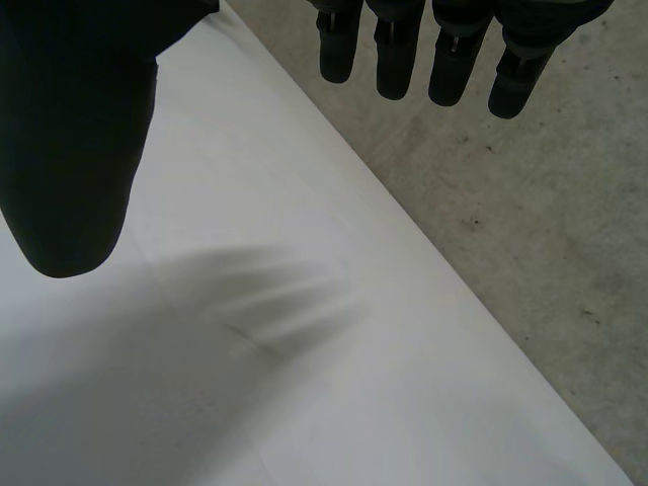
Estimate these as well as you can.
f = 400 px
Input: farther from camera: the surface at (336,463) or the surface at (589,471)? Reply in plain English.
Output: I think the surface at (589,471).
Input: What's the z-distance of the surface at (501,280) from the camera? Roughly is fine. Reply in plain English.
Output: The camera is 63 centimetres from the surface at (501,280).
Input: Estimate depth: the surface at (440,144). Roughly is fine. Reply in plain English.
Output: 66 centimetres or so.
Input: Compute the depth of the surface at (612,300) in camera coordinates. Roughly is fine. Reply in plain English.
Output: It's about 55 centimetres away.
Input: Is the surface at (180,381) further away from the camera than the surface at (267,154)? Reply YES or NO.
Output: NO
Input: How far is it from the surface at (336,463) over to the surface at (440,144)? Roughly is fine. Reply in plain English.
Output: Straight line: 57 centimetres.
